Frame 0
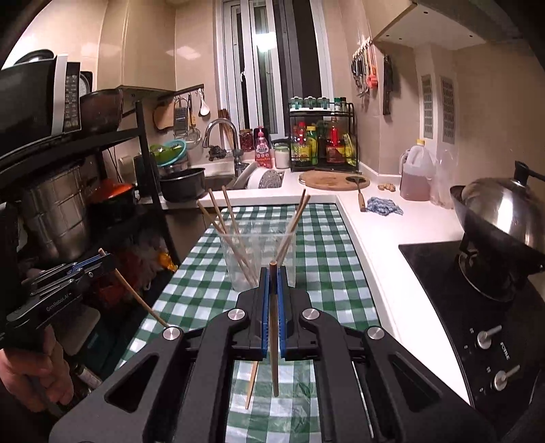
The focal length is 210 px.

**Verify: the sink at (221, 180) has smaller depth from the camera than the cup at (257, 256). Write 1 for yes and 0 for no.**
0

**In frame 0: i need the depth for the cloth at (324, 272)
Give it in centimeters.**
48.2 centimeters.

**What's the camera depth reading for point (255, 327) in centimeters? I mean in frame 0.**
7.5 centimeters.

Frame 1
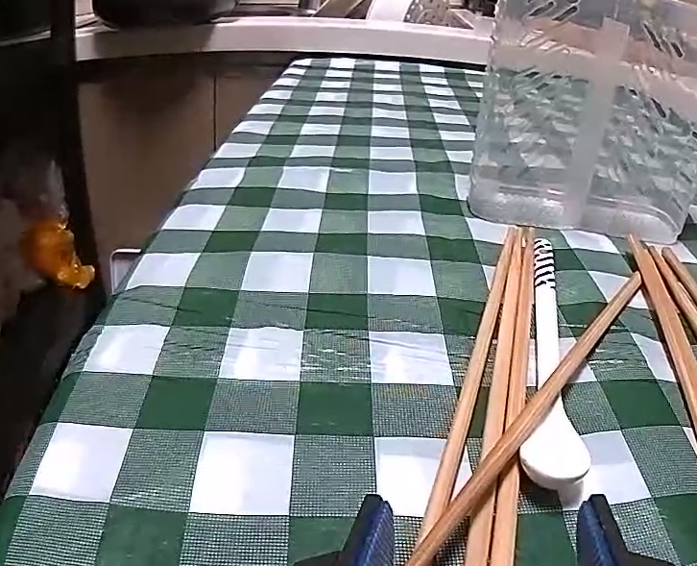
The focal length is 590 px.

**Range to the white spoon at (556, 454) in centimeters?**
16.9 centimeters.

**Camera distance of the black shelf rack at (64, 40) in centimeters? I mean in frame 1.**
70.7 centimeters.

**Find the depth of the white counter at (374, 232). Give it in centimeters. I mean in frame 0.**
52.5 centimeters.

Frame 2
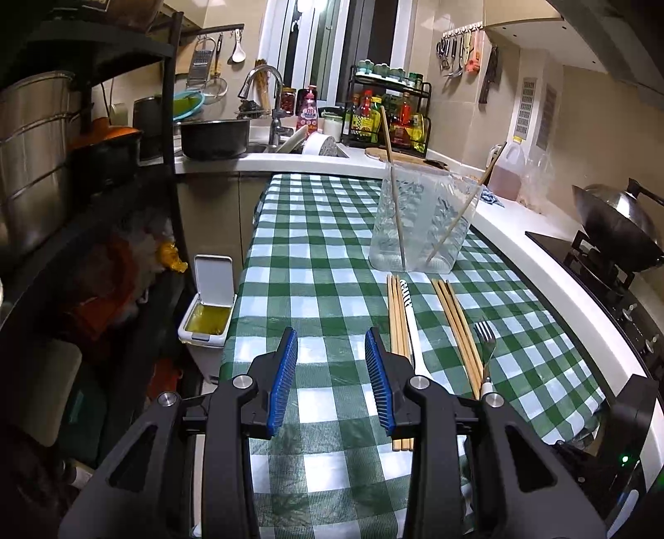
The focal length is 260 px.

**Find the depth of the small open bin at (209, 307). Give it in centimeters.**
89.4 centimeters.

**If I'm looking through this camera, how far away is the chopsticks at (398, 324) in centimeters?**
27.7 centimeters.

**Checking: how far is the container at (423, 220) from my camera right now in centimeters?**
32.9 centimeters.

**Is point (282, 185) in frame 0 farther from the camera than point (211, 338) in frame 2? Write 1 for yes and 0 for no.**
1

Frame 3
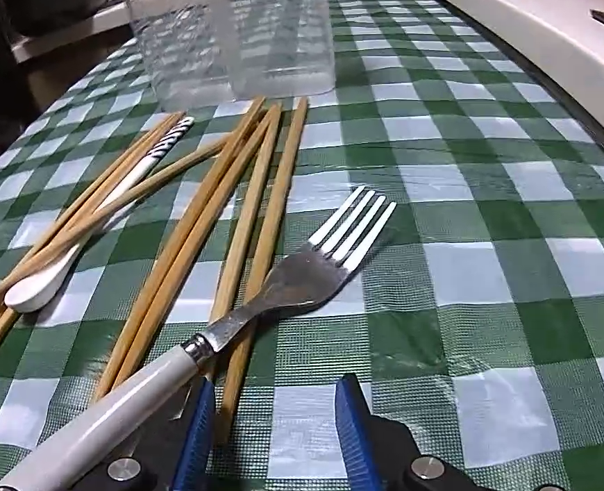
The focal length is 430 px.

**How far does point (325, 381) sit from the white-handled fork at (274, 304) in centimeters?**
3.4 centimeters.

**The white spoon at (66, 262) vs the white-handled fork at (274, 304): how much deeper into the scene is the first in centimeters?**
3.3 centimeters.

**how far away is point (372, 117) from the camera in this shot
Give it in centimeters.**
26.0 centimeters.

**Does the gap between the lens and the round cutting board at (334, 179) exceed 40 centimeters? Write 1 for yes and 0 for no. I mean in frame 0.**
1

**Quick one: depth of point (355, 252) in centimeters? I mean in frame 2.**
40.0 centimeters.

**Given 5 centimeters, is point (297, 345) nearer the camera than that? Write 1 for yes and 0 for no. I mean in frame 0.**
0

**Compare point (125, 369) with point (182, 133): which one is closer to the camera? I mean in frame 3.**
Point (125, 369).

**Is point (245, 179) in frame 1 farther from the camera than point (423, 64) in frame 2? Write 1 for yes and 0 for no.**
0

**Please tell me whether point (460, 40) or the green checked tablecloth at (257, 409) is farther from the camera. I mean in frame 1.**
Point (460, 40).

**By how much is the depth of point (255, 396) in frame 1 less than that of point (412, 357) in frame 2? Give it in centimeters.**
3.6 centimeters.

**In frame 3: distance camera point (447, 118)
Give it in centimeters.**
25.1 centimeters.

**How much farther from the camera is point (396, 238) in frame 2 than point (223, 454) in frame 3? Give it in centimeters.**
22.9 centimeters.

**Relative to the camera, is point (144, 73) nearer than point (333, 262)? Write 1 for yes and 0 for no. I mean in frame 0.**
0

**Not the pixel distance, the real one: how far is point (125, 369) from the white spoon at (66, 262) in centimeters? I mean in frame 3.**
7.7 centimeters.

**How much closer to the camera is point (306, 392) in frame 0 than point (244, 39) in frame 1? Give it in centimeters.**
50.2 centimeters.

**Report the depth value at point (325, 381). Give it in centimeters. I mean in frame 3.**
13.2 centimeters.

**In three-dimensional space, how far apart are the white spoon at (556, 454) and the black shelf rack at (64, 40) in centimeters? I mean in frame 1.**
81.6 centimeters.

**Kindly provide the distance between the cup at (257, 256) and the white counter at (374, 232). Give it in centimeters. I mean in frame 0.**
33.6 centimeters.

